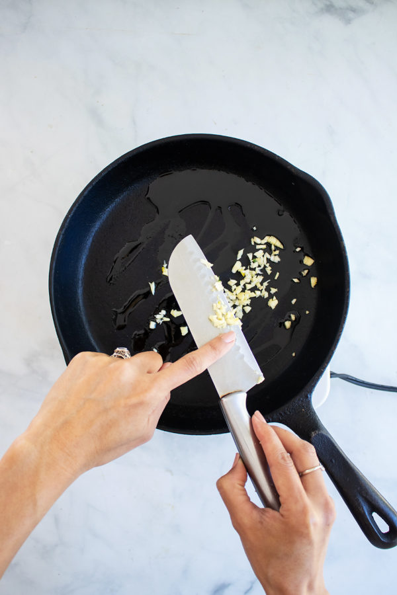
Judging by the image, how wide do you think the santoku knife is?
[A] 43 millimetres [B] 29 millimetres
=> [A] 43 millimetres
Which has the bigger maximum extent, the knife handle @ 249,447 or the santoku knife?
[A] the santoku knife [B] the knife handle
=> [A] the santoku knife
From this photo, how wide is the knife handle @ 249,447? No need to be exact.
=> 20 millimetres
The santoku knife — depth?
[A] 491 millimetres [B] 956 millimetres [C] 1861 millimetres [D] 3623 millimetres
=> [A] 491 millimetres
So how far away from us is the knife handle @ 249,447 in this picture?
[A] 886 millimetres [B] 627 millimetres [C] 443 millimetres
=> [C] 443 millimetres
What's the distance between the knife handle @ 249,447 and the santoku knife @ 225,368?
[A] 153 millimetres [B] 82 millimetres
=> [B] 82 millimetres
